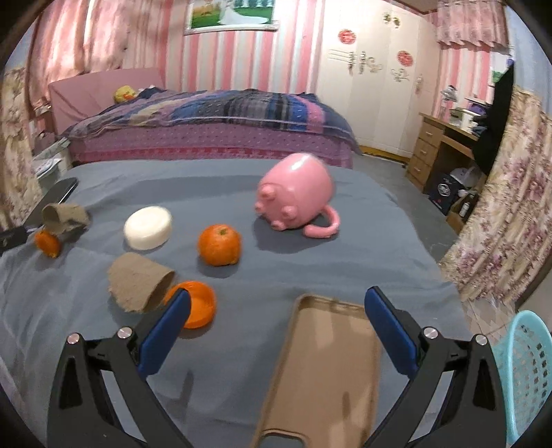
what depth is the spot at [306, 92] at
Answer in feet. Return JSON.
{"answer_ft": 8.2}
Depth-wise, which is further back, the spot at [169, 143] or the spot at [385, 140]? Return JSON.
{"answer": "spot at [385, 140]"}
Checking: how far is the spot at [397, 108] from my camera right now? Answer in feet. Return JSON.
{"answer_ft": 6.5}
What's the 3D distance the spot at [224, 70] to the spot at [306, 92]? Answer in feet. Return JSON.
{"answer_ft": 3.9}
